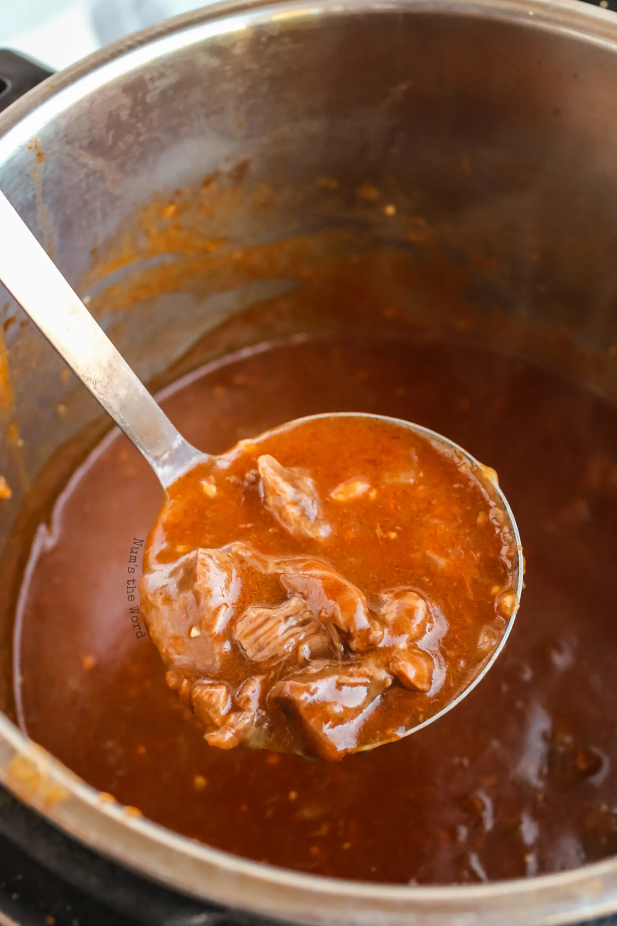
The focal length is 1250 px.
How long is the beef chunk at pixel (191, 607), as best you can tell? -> ~3.4 centimeters
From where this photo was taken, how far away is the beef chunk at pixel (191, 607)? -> ~30.9 centimeters
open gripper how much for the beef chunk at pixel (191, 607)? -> ~2.3 centimeters
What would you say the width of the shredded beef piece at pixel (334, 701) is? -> ~2.2 centimeters
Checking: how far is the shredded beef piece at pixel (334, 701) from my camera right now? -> ~29.4 centimeters
